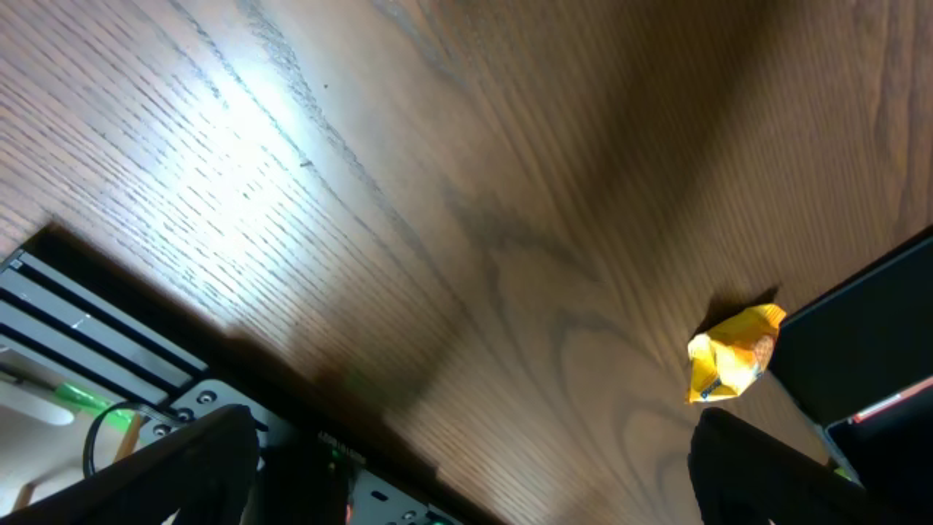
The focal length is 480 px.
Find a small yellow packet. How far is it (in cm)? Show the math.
Position in the image: (731, 350)
Edge pixels: (719, 325), (750, 382)
Apparent size = sqrt((750 - 719)^2 + (382 - 325)^2) = 65 px
Real size ≈ 4.3 cm
Depth = focal length * real size / apparent size = 480 * 4.3 / 65 = 31.8 cm
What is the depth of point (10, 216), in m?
0.228
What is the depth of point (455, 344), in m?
0.315
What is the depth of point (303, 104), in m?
0.223
